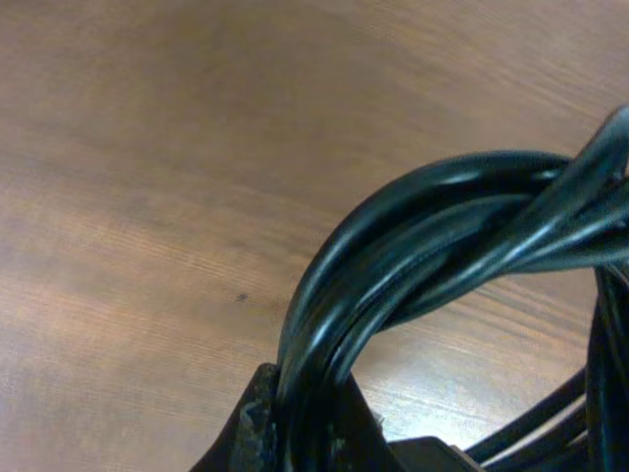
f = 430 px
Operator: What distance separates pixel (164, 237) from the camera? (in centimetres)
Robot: About 26.5 cm.
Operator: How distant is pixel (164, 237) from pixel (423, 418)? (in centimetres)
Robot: About 22.1 cm.
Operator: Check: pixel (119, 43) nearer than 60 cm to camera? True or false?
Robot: True.
